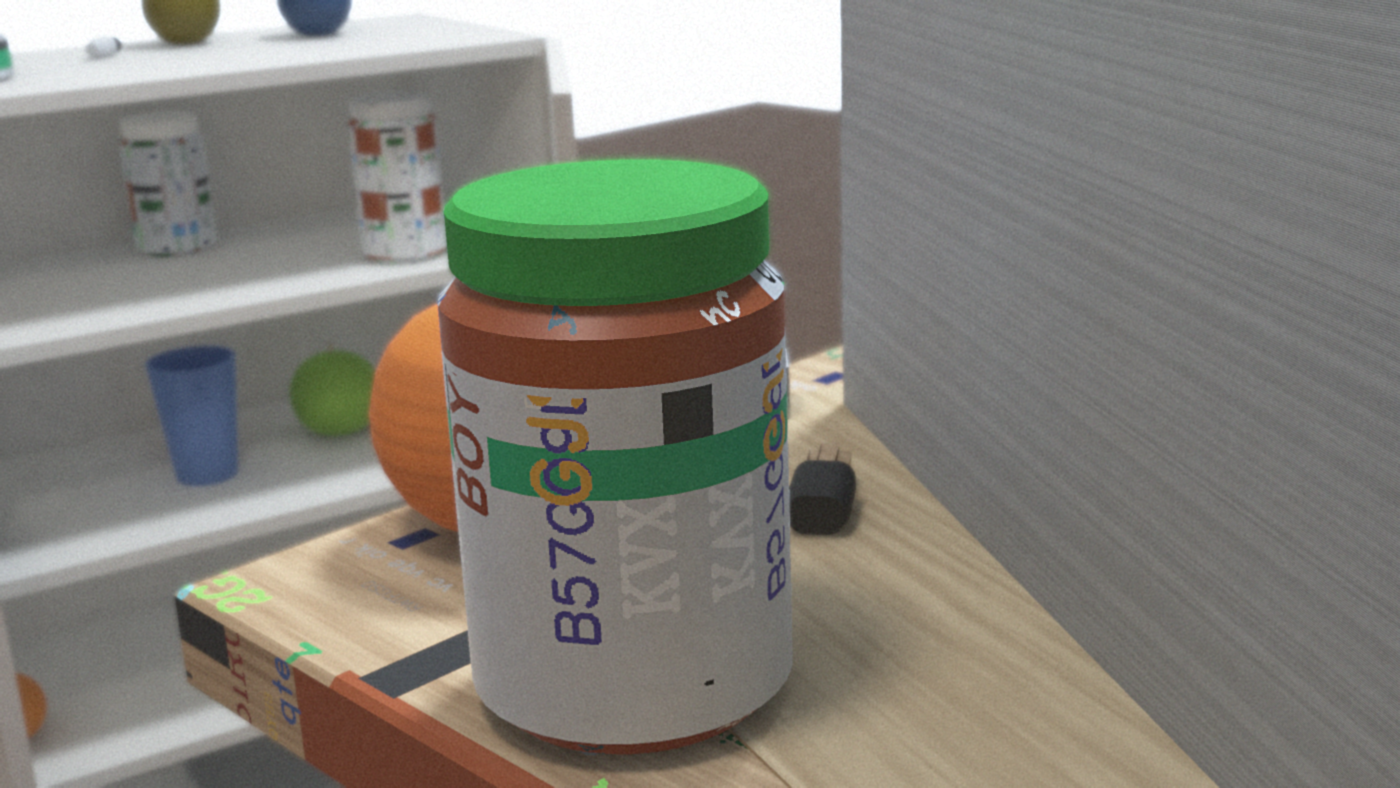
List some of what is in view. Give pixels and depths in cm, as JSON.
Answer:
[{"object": "jar", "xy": [619, 449], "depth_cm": 30.2}]

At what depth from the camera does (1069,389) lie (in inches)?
14.04

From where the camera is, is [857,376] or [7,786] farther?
[7,786]

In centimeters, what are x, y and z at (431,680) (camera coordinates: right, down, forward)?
(-5.9, 6.3, 36.4)

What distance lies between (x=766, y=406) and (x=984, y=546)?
0.394 ft

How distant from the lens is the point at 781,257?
427.2 cm

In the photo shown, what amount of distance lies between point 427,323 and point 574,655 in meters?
0.127

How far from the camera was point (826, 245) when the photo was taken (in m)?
4.373

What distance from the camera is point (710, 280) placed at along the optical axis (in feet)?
0.990

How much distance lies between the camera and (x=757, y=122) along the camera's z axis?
6.162 meters

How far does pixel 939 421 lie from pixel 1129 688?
111 mm

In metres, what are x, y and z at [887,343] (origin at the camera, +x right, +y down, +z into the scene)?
(0.054, -0.014, 0.472)

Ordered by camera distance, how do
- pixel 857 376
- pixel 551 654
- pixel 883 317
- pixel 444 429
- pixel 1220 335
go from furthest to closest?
pixel 857 376
pixel 883 317
pixel 444 429
pixel 551 654
pixel 1220 335

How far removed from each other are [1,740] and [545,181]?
0.805 m

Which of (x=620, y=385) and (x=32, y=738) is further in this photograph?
(x=32, y=738)

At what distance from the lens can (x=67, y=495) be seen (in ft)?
4.645

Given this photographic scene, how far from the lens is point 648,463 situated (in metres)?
0.304

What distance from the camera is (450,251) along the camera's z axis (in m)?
0.313
